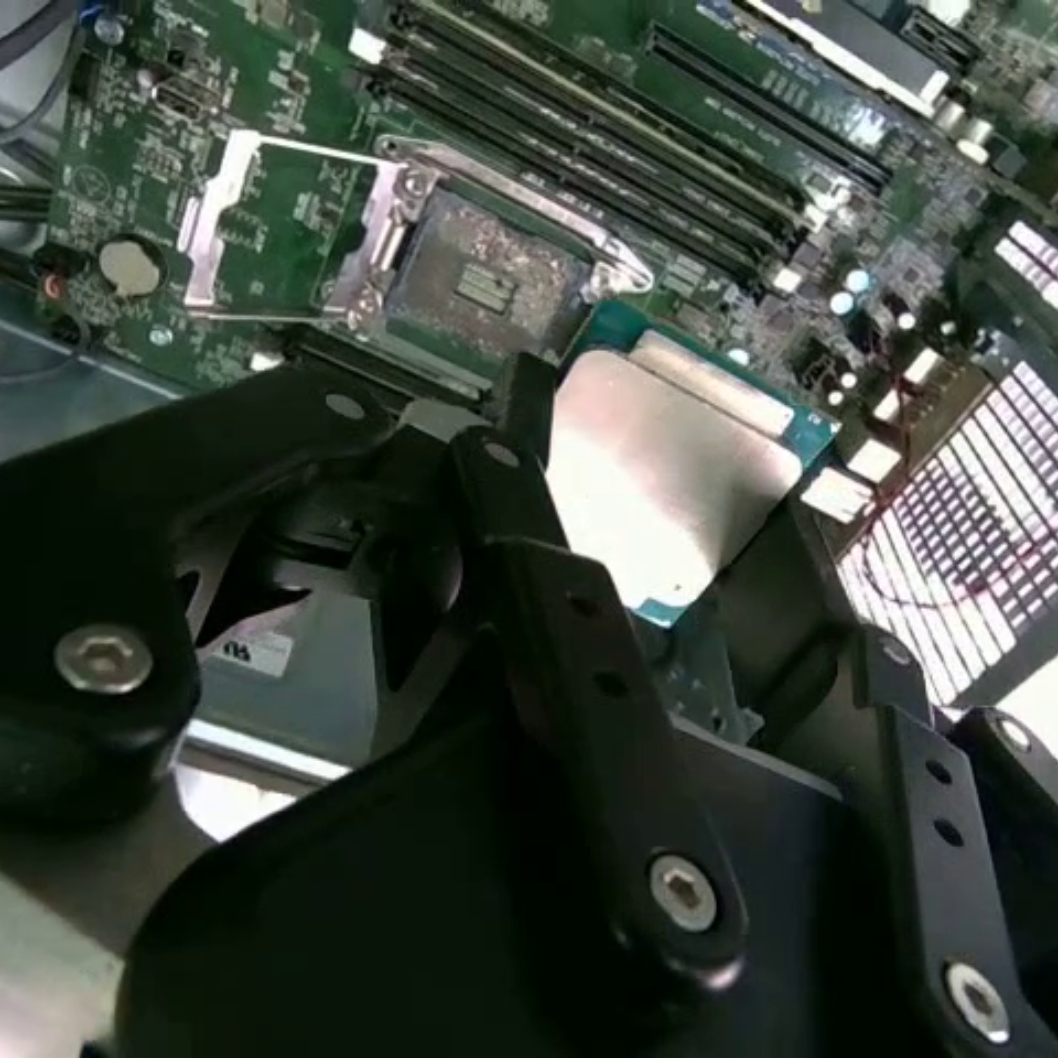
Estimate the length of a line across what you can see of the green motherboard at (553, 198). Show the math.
True size ~ 31.3 cm
Endpoints: (60, 180), (983, 214)
Apparent size = sqrt((983 - 60)**2 + (214 - 180)**2) = 924 px
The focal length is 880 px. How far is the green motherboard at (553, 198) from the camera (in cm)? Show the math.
Distance from the camera = focal length * true size / apparent size = 880 * 31.3 / 924 = 29.8 cm
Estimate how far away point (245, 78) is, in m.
0.27
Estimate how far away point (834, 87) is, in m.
0.27
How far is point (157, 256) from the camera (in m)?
0.30
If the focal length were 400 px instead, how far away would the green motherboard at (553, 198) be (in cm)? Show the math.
Distance from the camera = focal length * true size / apparent size = 400 * 31.3 / 924 = 13.5 cm
